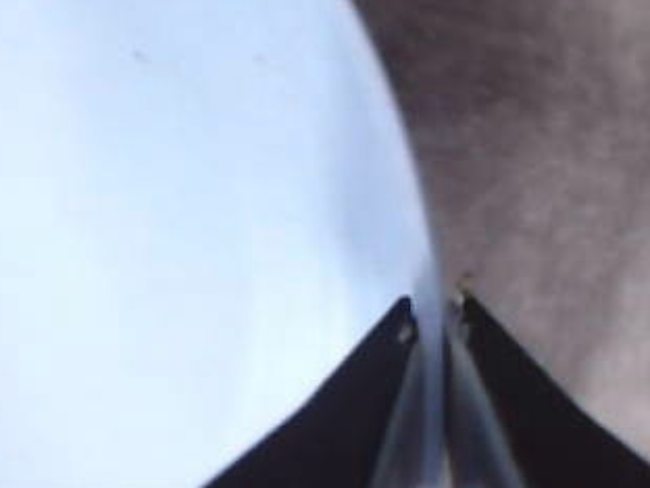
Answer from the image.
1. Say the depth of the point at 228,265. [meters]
0.164 m
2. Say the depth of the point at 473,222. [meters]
0.165 m
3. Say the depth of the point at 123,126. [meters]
0.166 m
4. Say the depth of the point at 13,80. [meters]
0.172 m
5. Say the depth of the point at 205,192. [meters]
0.162 m
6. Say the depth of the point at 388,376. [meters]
0.106 m
